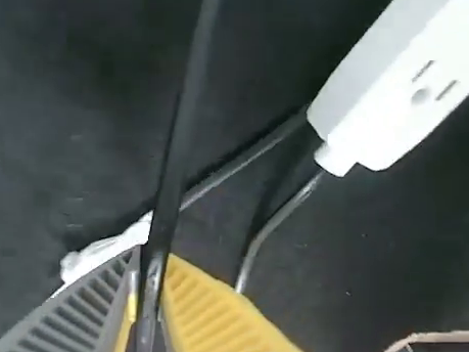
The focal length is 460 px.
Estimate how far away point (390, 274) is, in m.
0.193
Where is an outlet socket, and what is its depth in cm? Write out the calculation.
Pixel: (411, 88)
Edges: (360, 41), (440, 124)
Size in pixels = sqrt((440 - 360)^2 + (124 - 41)^2) = 115 px
True size ≈ 3.3 cm
Distance from the camera = focal length * true size / size in pixels = 460 * 3.3 / 115 = 13.2 cm
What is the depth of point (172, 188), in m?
0.109
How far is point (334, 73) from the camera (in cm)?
13.8
